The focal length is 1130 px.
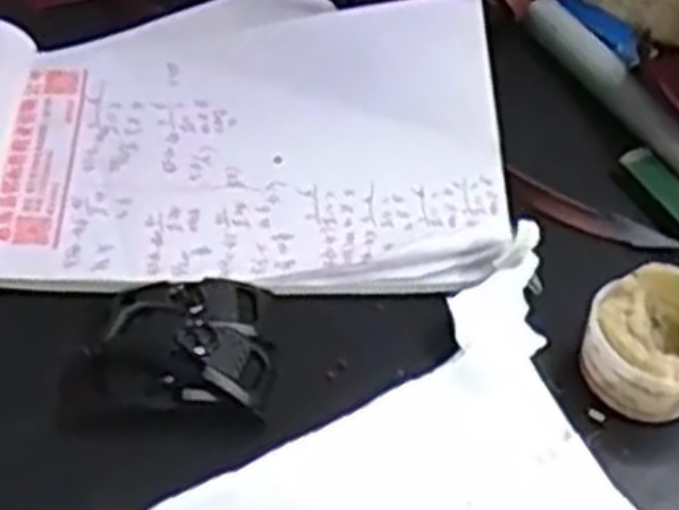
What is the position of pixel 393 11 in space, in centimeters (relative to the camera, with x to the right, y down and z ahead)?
(2.3, -10.3, 47.5)

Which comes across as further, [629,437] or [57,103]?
[57,103]

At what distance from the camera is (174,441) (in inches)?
15.08

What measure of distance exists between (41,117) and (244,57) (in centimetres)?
8.8

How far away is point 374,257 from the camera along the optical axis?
43.3 cm

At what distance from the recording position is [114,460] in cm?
38.1

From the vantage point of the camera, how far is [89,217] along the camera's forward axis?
0.444m

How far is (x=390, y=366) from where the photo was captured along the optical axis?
406 millimetres

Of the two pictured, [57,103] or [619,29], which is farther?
[619,29]

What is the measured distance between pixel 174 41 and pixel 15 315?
0.482 feet

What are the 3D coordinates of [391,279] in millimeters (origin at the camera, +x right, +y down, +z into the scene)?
(20, 9, 428)

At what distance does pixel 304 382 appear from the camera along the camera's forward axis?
404 millimetres

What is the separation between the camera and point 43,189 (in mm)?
451

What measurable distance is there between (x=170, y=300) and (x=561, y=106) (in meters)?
0.238

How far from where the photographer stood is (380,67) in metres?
0.471

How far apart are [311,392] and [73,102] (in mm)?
173

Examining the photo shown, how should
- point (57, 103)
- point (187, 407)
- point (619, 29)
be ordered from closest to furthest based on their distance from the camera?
1. point (187, 407)
2. point (57, 103)
3. point (619, 29)

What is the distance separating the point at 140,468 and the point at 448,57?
0.203 meters

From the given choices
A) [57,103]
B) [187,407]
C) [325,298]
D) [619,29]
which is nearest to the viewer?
[187,407]

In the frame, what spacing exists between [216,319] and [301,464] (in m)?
0.061

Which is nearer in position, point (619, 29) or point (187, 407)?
point (187, 407)

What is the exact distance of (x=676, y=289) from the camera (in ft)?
1.303

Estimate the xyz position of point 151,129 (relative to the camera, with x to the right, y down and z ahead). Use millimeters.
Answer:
(-79, -53, 476)
